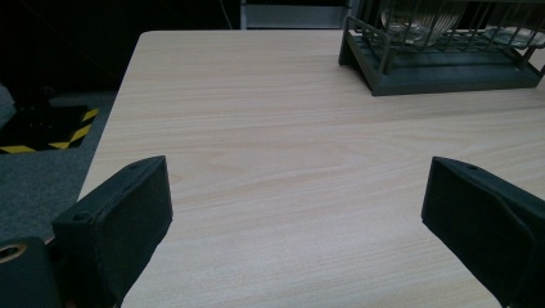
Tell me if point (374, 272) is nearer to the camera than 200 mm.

Yes

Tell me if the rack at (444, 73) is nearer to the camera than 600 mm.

Yes

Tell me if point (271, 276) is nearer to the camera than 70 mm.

No

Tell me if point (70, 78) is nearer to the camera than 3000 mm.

Yes

